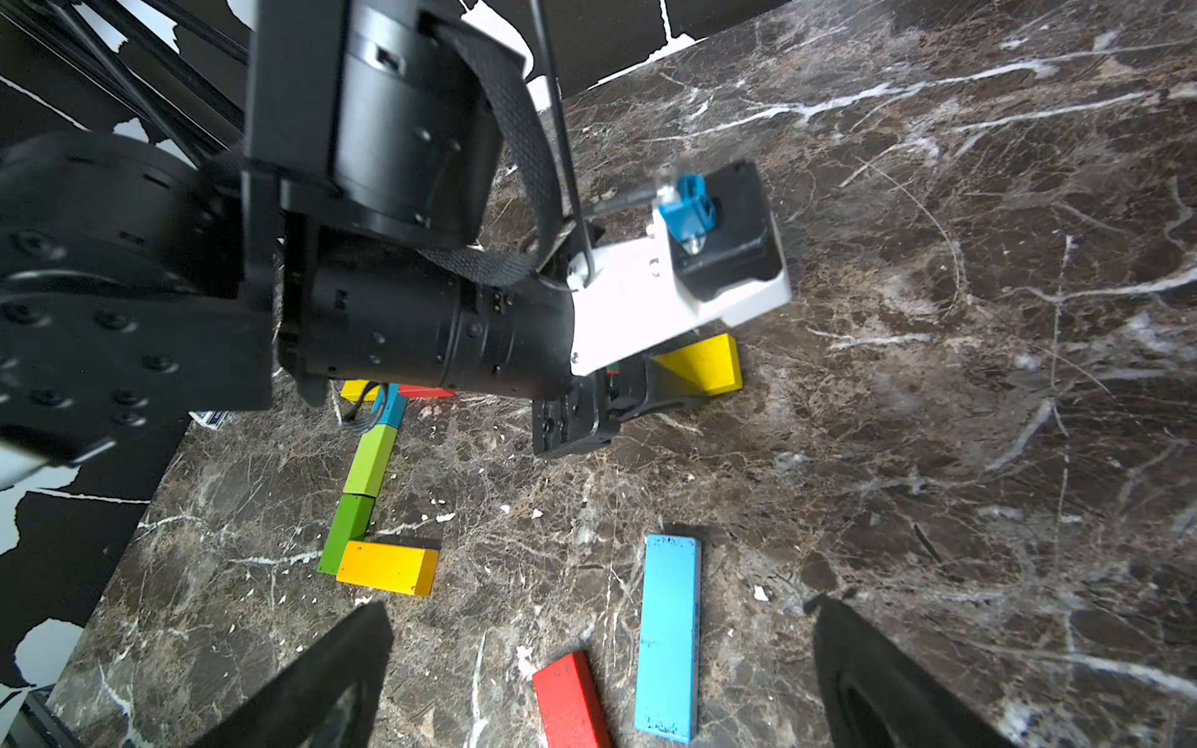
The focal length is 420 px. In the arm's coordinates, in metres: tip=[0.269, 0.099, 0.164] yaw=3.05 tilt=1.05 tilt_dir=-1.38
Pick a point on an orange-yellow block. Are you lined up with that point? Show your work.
Orange-yellow block: pixel (386, 567)
Going straight down, the gripper lands at: (724, 636)
Offset right in the image ≈ -0.243 m
Offset up in the image ≈ 0.041 m
Image right, in the arm's axes = (cos(yaw), sin(yaw)) = (cos(3.05), sin(3.05)) = (-0.996, 0.091)
Image up, in the arm's axes = (-sin(yaw), cos(yaw)) = (-0.091, -0.996)
Move = offset right × image right + offset up × image up = -0.243 × (-0.996, 0.091) + 0.041 × (-0.091, -0.996) = (0.238, -0.063) m
Target = tip + move = (0.269, 0.099) + (0.238, -0.063) = (0.507, 0.036) m
Length of the move = √(0.238² + (-0.063)²) = 0.246 m
Lined up (within 0.02 m)? 0.246 ≥ 0.02, so no
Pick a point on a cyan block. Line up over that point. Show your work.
Cyan block: pixel (668, 638)
Going straight down, the gripper lands at: (724, 636)
Offset right in the image ≈ -0.026 m
Offset up in the image ≈ -0.001 m
Image right, in the arm's axes = (cos(yaw), sin(yaw)) = (cos(3.05), sin(3.05)) = (-0.996, 0.091)
Image up, in the arm's axes = (-sin(yaw), cos(yaw)) = (-0.091, -0.996)
Move = offset right × image right + offset up × image up = -0.026 × (-0.996, 0.091) + (-0.001) × (-0.091, -0.996) = (0.026, -0.001) m
Target = tip + move = (0.269, 0.099) + (0.026, -0.001) = (0.295, 0.098) m
Length of the move = √(0.026² + (-0.001)²) = 0.026 m
Already lined up (within 0.02 m)? 0.026 ≥ 0.02, so no
